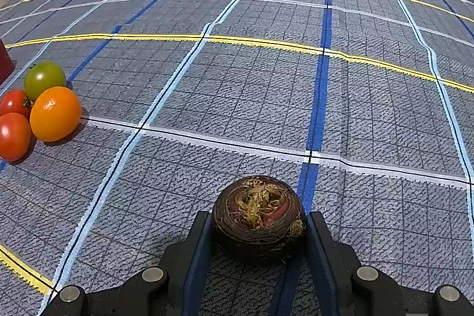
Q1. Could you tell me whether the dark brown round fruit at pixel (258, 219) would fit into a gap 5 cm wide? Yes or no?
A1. Yes.

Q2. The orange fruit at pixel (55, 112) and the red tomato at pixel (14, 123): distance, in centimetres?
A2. I'd say 3.8 cm.

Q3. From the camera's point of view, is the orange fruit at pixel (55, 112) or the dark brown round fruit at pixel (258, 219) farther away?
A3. The orange fruit is deeper.

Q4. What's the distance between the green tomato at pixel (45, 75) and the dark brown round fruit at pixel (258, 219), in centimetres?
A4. 18.9 cm

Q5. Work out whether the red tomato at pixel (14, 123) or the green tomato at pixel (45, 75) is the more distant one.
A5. The green tomato is further.

